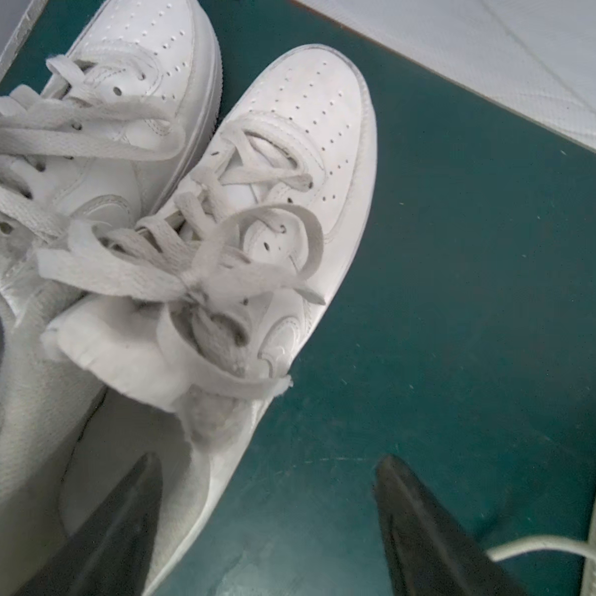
How far does the shoe at [91, 147] sit to either side of the jaws, in centimeters?

left by 7.5

How far above or below the gripper's pointing line is the shoe at [91, 147] in the wrist camera image, in centimeters?

up by 7.5

Along the line the hand is pointing, how far ahead of the fingertips does the shoe at [91, 147] lie, in centimeters?

8.8

